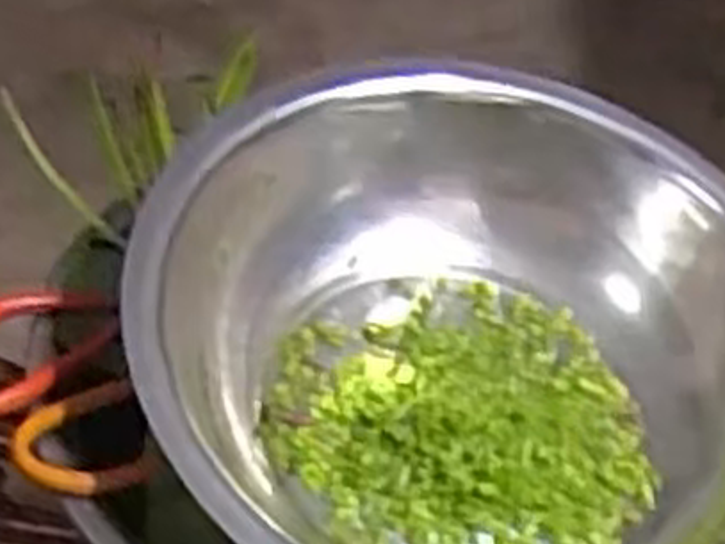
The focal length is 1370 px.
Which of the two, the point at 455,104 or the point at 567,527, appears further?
the point at 455,104

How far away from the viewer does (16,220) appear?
4.451 ft

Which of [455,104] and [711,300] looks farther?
[455,104]

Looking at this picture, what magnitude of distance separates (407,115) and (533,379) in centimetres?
13.5

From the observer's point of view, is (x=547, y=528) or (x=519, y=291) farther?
(x=519, y=291)

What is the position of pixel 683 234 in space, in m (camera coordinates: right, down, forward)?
(0.139, -0.016, 0.593)

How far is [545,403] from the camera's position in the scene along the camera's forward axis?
1.995 ft

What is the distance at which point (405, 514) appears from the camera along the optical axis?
22.29 inches

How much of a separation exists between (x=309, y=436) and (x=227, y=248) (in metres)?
0.09

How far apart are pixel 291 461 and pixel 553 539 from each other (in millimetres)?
116

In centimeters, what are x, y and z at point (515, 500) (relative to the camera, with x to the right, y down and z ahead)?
(6.5, 9.6, 57.5)

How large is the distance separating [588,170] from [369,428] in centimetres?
15.7

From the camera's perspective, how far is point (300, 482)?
1.884 feet

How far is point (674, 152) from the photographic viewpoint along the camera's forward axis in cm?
63.8

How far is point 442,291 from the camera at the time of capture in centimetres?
64.8

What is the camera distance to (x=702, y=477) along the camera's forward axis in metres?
0.56

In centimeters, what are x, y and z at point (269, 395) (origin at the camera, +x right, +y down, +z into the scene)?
(-4.0, 5.4, 59.6)

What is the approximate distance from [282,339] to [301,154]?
0.272 ft

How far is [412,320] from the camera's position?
63.5 centimetres

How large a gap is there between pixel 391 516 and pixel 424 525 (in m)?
0.01

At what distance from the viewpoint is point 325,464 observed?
1.885 feet
